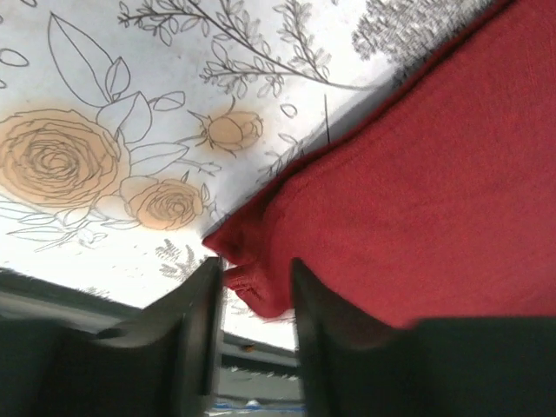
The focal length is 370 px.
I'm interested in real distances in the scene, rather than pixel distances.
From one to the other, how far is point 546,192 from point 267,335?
200 millimetres

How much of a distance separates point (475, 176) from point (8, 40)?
0.199m

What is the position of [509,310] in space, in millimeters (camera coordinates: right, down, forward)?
(245, 108, 403)

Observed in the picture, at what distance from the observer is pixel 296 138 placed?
138mm

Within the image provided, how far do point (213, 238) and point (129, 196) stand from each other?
0.140 feet

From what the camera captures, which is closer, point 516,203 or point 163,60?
point 163,60

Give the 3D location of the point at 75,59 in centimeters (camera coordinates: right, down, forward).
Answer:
(-5.2, -3.8, 9.4)

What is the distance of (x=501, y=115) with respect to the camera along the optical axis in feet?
0.541

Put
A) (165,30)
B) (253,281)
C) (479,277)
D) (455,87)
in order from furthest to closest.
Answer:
(479,277)
(253,281)
(455,87)
(165,30)

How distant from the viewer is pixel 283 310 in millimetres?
218

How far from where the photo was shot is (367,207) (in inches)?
7.07

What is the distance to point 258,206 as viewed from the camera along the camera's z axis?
0.156m

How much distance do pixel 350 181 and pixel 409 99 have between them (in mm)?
40

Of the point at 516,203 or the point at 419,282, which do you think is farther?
the point at 419,282

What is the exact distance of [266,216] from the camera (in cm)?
15.8

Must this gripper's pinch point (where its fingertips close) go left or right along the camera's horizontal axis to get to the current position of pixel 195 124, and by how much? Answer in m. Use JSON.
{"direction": "left", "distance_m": 0.018}

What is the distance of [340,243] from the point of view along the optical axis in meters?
0.196

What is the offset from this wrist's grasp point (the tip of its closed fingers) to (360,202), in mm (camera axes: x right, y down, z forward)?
(47, -23, 26)

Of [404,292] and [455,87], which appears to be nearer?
[455,87]

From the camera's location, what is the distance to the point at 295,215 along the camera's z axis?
0.163 meters

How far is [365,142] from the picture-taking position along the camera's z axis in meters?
0.147

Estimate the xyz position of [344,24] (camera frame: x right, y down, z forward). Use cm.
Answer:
(2.0, -5.5, 11.2)

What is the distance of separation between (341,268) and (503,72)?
0.122 m

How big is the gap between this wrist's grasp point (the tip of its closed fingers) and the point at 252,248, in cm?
1.9

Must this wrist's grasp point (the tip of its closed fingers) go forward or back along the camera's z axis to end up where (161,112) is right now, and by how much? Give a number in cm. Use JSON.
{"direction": "back", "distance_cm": 3.6}

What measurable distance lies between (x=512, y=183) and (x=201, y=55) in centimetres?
18.9

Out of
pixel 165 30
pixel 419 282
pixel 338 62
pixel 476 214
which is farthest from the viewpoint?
pixel 419 282
